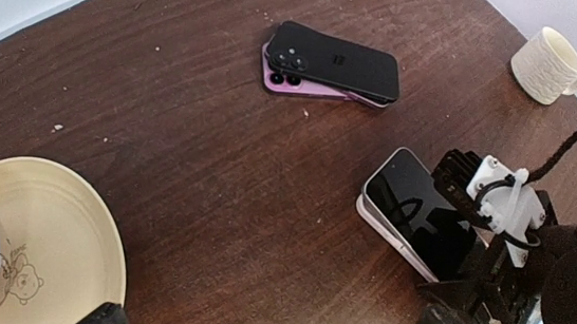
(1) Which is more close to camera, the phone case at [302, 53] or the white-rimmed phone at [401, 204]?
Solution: The white-rimmed phone.
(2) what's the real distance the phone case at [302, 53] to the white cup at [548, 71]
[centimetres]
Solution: 37.9 cm.
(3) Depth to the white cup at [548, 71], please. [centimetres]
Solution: 40.5 cm.
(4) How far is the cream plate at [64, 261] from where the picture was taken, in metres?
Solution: 0.249 m.
